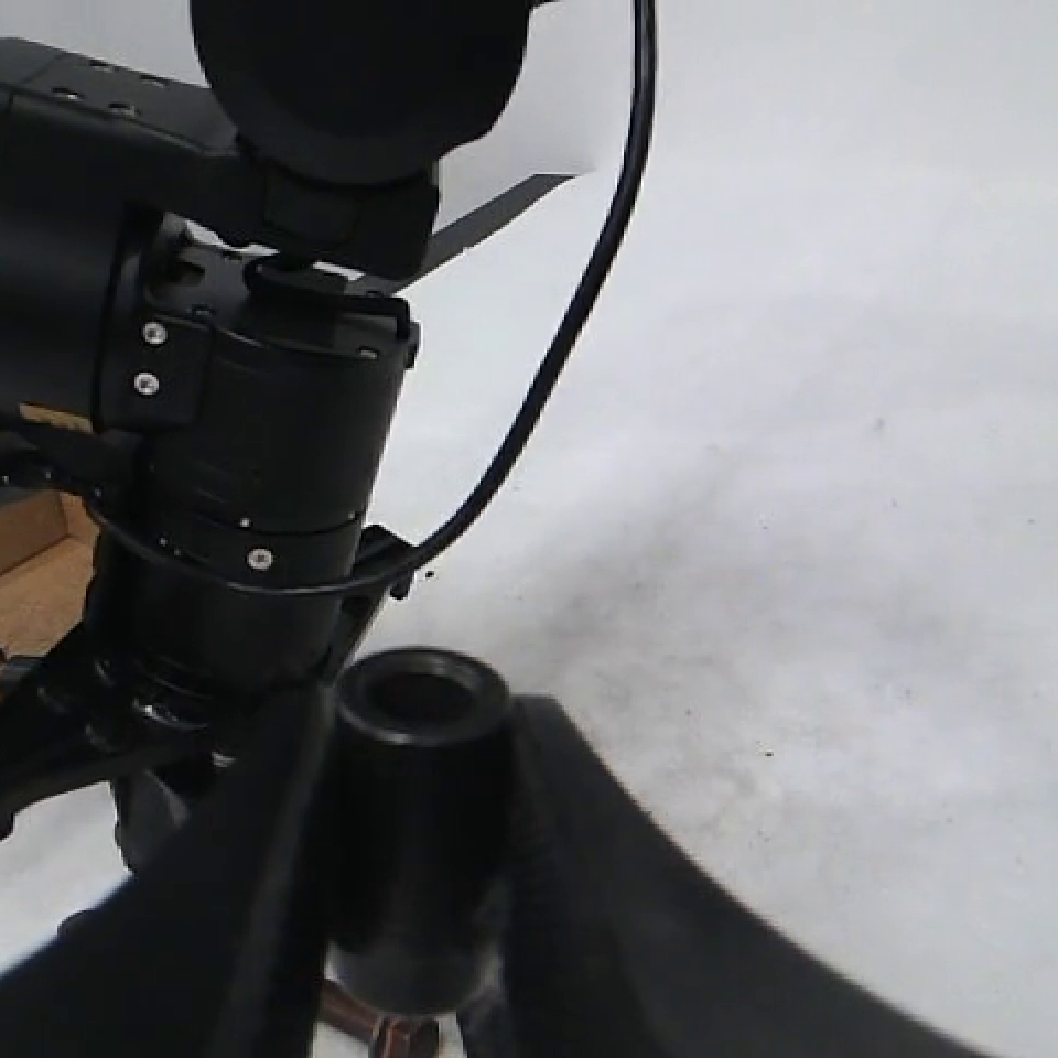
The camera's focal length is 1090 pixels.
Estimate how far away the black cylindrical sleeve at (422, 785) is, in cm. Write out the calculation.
Physical span ≈ 3.7 cm
Edges: (419, 1015), (425, 651)
Apparent span = √((425 - 419)² + (1015 - 651)²) = 364 px
Depth = focal length · physical span / apparent span = 1090 · 3.7 / 364 = 11.1 cm
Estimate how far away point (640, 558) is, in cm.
42.5
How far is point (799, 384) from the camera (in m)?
0.514
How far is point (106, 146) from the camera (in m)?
0.215
